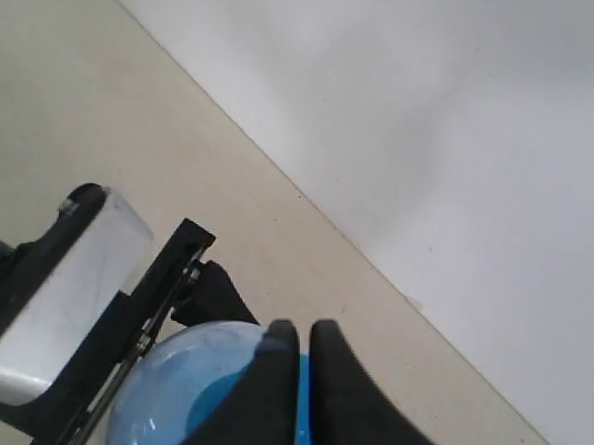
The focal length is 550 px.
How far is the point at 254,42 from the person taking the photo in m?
0.572

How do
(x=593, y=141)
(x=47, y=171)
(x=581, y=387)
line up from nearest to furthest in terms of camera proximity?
(x=593, y=141), (x=581, y=387), (x=47, y=171)

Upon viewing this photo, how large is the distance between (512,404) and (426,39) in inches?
12.14

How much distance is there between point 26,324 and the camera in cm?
20.0

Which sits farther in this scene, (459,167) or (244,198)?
(244,198)

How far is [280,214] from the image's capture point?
0.567 m

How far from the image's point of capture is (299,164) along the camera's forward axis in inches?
23.08

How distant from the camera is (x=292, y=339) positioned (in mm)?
105

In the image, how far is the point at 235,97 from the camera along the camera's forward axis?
0.638 metres

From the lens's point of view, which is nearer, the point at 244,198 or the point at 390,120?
the point at 390,120

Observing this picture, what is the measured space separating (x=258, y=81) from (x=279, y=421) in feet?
1.801

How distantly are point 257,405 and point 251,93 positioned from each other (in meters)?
0.558

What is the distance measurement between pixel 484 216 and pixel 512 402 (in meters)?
0.166

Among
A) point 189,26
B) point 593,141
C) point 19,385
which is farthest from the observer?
point 189,26

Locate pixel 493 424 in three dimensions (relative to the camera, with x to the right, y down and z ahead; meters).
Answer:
(0.159, 0.164, 0.446)

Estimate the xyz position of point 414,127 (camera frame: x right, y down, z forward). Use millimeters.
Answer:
(96, -78, 442)

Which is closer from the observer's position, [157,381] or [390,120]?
[157,381]

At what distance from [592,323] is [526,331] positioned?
0.184 ft

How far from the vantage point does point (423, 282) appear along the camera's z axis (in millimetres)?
497

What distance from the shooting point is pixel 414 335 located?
0.494 m

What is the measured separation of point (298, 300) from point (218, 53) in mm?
316

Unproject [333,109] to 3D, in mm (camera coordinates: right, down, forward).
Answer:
(35, -107, 512)

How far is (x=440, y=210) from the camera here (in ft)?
1.484
